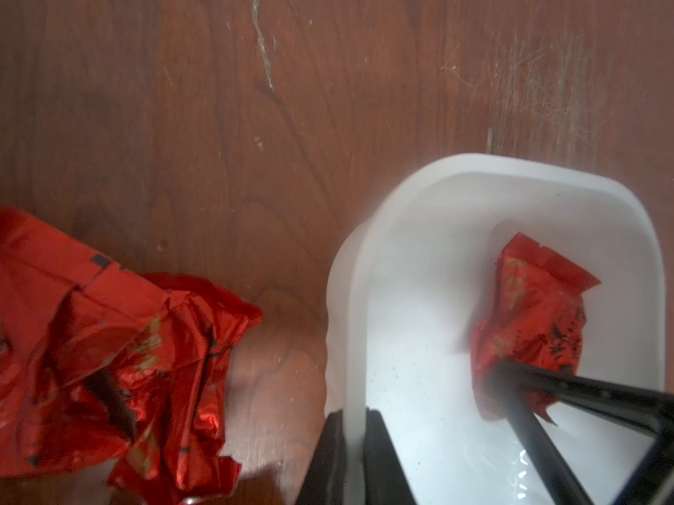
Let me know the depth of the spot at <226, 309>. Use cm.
12.0 cm
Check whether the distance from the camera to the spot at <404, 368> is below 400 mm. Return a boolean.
true
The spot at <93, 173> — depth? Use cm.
12.5 cm
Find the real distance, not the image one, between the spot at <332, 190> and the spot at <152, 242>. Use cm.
8.6 cm
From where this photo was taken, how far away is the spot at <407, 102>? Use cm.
16.6 cm
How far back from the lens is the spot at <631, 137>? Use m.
0.227 m
